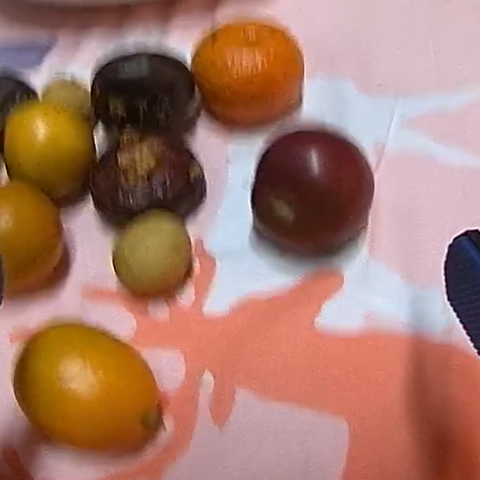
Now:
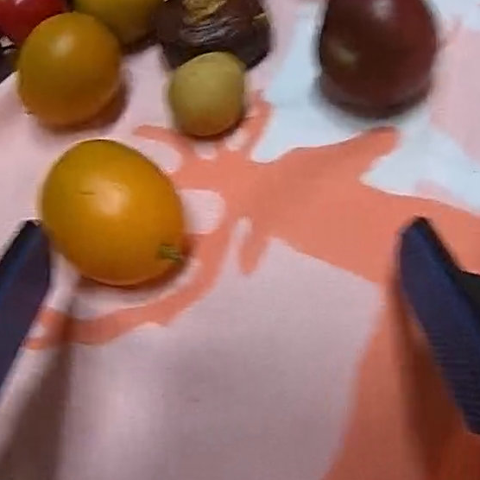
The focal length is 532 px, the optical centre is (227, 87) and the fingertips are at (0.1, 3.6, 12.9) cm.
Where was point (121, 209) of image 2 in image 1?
[98, 394]
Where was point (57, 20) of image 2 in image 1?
out of view
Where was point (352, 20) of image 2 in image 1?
[288, 176]
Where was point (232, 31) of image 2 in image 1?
[170, 190]
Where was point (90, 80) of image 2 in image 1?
[35, 252]
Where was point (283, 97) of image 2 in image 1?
[225, 247]
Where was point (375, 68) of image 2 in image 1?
[313, 220]
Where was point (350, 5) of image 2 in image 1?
[285, 161]
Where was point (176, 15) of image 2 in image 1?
[112, 178]
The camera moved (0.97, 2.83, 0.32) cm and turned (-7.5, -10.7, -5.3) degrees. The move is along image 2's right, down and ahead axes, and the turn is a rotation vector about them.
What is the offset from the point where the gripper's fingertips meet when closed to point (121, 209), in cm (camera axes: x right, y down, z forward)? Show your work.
In image 1: (98, 394)
Lens distortion: too large to triangulate
Estimated depth: about 12.1 cm
Right of the camera: about -2.5 cm
Down from the camera: about 2.9 cm
Offset = (right, down, depth) - fingertips = (-2.5, 2.9, 12.1) - (0.1, 3.6, 12.9) = (-2.6, -0.7, -0.8) cm
Between the fingers? maybe
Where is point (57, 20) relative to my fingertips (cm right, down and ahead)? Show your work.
In image 1: out of view, so can't triangulate
Estimated depth: about 16.9 cm
Right of the camera: about -5.6 cm
Down from the camera: about -2.2 cm
Offset = (right, down, depth) - fingertips = (-5.6, -2.2, 16.9) - (0.1, 3.6, 12.9) = (-5.7, -5.8, 4.0) cm
Between the fingers? no
